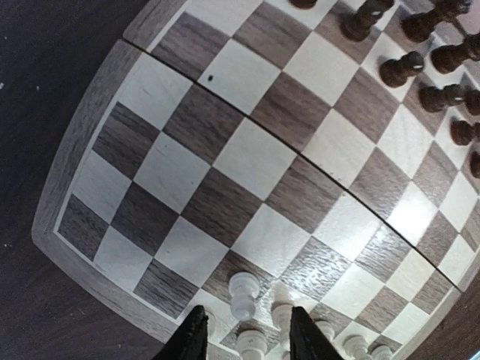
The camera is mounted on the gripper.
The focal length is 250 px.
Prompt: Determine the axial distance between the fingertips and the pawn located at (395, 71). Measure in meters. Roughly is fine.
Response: Around 0.05 meters

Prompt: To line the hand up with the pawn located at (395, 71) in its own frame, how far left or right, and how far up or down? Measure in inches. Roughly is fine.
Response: Right by 3 inches and up by 4 inches

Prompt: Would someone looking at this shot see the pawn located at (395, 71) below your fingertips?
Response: No

